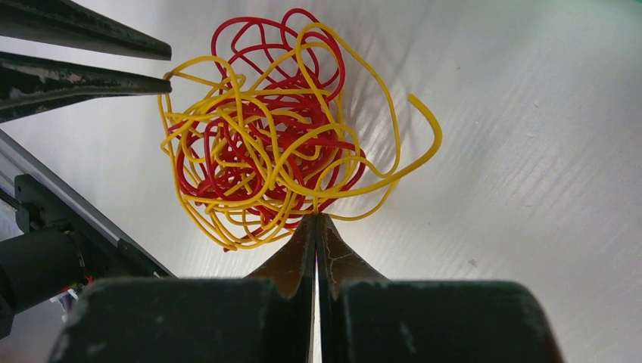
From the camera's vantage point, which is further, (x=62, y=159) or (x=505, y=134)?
(x=62, y=159)

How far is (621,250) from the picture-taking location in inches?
5.23

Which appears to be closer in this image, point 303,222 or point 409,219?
point 303,222

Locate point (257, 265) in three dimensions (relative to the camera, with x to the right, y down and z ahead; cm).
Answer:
(-4.2, 5.7, 22.5)

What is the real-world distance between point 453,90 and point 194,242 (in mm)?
206

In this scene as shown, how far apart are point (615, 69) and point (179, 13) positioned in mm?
223

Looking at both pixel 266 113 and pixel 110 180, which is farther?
pixel 110 180

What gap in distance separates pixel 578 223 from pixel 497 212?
3.1 cm

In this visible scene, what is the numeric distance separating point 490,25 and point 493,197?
0.243ft

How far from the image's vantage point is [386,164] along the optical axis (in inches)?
6.60

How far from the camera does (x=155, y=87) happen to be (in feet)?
0.423

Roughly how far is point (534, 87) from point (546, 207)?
0.169 ft

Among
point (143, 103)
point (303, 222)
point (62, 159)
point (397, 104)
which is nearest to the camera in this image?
point (303, 222)

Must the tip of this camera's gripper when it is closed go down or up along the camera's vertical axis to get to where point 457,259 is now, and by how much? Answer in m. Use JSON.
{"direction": "down", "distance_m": 0.022}

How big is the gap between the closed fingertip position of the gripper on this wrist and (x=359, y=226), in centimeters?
4.2

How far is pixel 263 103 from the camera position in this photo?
145mm

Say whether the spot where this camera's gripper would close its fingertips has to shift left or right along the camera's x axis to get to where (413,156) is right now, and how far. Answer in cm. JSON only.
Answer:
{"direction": "right", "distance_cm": 4.8}

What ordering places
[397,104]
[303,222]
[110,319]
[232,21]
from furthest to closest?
[232,21] → [397,104] → [303,222] → [110,319]

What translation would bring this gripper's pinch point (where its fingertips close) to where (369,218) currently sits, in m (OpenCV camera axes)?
(0.029, 0.003, 0.029)

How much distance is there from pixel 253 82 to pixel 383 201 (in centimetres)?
10.0

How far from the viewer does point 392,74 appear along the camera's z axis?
155 millimetres

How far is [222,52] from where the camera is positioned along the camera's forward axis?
7.63 inches

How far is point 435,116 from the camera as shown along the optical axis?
0.496 ft

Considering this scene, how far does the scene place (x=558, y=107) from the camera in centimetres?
13.0

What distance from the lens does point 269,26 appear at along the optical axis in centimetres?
17.7

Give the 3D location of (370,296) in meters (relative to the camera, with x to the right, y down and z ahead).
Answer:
(0.005, 0.012, 0.033)

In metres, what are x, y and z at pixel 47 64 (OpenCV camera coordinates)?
(-0.081, -0.035, 0.097)
